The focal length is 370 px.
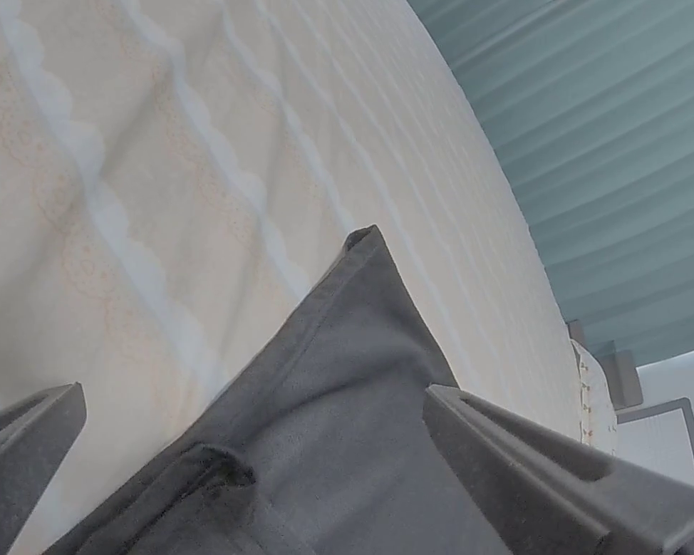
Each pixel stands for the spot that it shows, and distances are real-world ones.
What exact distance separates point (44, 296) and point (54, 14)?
13.3cm

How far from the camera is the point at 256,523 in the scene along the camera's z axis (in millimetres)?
132

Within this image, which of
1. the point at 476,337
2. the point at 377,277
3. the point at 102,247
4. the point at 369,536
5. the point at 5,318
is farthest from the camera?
the point at 476,337

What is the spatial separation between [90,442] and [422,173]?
42.7cm

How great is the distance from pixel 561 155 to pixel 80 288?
5.608 ft

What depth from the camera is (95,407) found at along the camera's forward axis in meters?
0.104

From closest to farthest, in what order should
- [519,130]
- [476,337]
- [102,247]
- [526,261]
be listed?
[102,247], [476,337], [526,261], [519,130]

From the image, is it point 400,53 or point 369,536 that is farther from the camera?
point 400,53

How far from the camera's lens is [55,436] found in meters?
0.072

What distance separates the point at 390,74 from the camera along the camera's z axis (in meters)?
0.488

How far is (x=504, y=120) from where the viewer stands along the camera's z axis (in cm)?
142.6

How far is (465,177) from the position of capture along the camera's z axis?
0.637m

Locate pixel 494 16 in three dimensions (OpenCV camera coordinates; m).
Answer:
(0.640, -0.979, 1.233)

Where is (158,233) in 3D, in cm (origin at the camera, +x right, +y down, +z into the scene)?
(-7.7, -1.7, 13.8)

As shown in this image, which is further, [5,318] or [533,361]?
[533,361]

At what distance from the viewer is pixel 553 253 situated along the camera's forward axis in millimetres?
1631

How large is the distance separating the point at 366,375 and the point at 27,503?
185mm

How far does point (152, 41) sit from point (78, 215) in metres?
0.113

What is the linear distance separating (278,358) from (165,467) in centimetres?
7.2

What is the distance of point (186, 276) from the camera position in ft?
0.477

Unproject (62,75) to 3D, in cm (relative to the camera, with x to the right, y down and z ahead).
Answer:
(-11.5, -8.2, 10.8)

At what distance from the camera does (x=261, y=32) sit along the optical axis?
9.64 inches

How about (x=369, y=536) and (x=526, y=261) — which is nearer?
(x=369, y=536)
